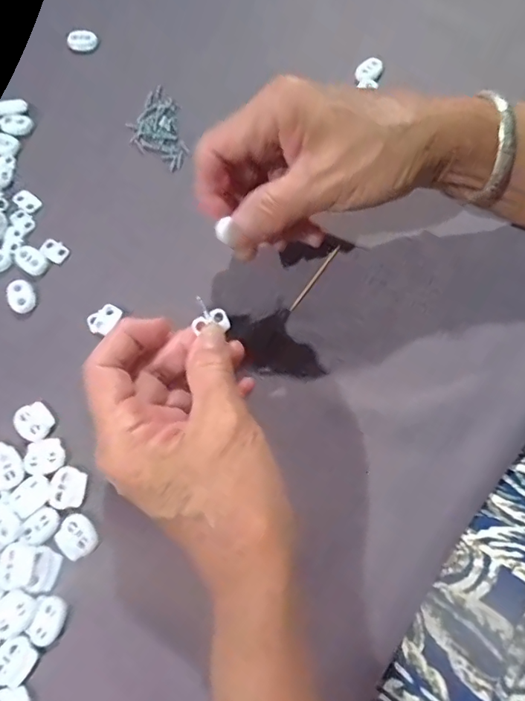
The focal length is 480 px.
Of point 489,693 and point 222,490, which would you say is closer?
point 222,490

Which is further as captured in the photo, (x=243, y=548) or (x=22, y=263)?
(x=22, y=263)

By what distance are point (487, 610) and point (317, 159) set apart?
0.23 meters

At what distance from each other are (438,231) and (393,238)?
0.03 m

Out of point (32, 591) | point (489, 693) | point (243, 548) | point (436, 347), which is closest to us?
point (243, 548)

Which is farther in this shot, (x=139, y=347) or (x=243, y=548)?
(x=139, y=347)

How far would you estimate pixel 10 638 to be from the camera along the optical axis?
0.783 feet

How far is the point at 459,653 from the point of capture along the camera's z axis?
0.783ft

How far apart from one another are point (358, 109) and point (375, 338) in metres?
0.13

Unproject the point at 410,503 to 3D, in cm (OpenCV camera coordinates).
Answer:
(8.1, 8.4, 26.3)

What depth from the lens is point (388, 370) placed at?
28.7cm

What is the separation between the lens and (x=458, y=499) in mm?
275

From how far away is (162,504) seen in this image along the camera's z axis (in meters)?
0.19

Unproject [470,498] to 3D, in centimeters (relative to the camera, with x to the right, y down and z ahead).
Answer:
(12.0, 8.5, 27.7)

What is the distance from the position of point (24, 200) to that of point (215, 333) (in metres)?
0.19

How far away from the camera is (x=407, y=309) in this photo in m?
0.30

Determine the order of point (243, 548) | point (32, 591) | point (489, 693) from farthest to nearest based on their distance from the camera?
point (32, 591), point (489, 693), point (243, 548)

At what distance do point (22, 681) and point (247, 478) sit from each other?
16.5cm

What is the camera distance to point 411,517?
263mm

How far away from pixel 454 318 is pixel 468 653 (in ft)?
0.59

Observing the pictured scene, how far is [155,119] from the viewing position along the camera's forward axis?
343mm

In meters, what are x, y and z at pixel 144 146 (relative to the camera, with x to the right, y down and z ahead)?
(-0.082, -0.143, 0.335)

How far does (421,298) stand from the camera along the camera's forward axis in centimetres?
30.2
